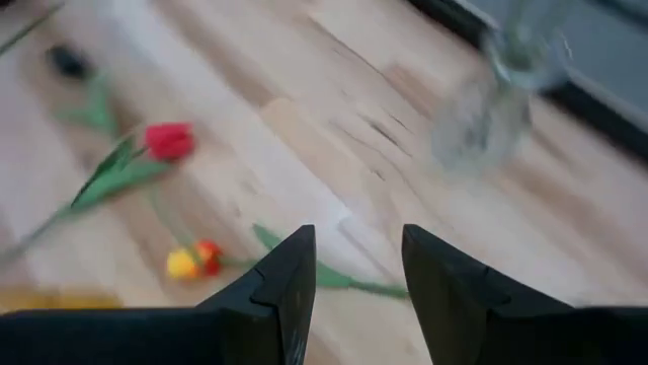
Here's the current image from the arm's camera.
**depth of the surface at (154, 89)
In centimeters, please. A rough figure will do.**
38 cm

**depth of the surface at (531, 312)
In centimeters, please. A rough figure will do.**
6 cm

**depth of the surface at (80, 306)
In centimeters, please. A rough figure will do.**
29 cm

**depth of the surface at (255, 86)
In centimeters, please. A rough figure will do.**
37 cm

